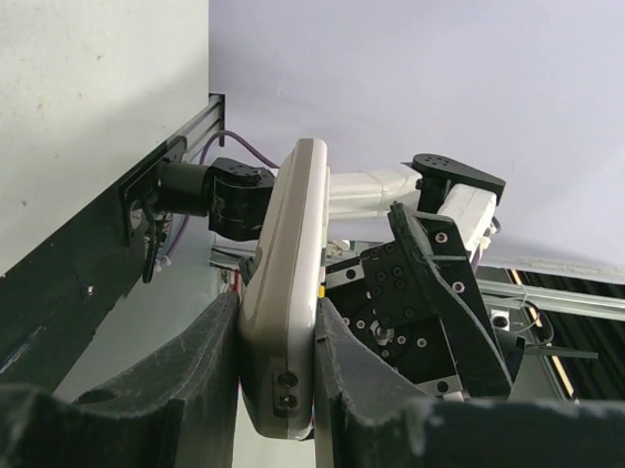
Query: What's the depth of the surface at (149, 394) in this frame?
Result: 7.1 centimetres
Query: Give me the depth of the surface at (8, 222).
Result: 31.3 centimetres
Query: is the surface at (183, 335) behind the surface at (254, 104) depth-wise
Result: No
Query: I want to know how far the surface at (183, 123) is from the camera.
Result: 64.9 centimetres
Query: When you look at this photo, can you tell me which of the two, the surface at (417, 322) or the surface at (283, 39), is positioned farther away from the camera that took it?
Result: The surface at (283, 39)
